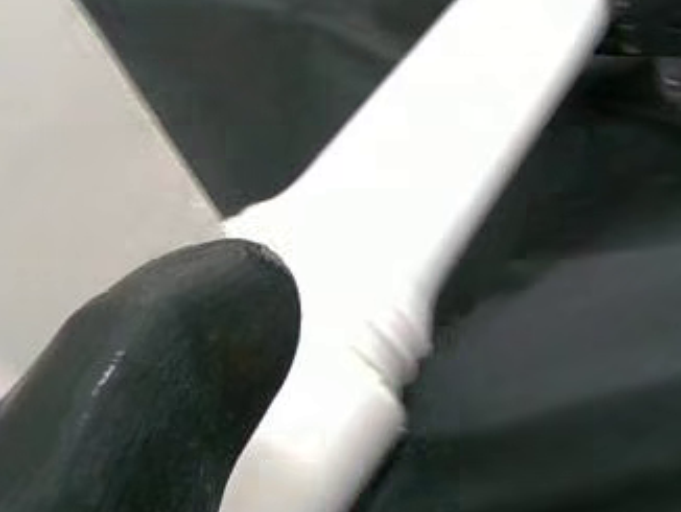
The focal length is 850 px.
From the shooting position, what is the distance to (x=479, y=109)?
18.5 centimetres

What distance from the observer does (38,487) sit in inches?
2.37

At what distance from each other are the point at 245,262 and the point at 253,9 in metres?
0.210

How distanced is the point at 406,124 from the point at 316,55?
8.5 cm

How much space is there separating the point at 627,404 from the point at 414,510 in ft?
0.157

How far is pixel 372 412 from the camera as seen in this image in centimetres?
15.4

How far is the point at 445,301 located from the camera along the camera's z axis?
19.3 centimetres

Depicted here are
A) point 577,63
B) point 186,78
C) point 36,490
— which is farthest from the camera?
point 186,78

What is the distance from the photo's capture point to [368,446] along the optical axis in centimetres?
15.3

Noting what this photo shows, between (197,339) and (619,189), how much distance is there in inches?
6.22

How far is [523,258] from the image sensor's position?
7.86 inches

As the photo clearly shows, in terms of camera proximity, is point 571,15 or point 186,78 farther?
point 186,78

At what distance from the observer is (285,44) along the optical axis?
26.6 cm

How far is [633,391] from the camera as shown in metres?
0.168

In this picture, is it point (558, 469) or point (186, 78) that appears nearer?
point (558, 469)

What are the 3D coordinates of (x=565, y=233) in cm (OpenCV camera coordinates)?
(5.5, -0.6, 20.3)

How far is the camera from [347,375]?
0.155 meters

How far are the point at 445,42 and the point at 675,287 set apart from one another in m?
0.077

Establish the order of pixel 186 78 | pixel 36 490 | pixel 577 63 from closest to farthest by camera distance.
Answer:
pixel 36 490, pixel 577 63, pixel 186 78

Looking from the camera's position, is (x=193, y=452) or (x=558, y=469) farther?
(x=558, y=469)

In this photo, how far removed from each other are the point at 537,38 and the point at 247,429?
13.5cm

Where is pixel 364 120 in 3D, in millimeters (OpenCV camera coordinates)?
(6, -30, 188)

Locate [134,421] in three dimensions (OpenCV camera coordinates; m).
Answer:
(-0.015, 0.012, 0.068)
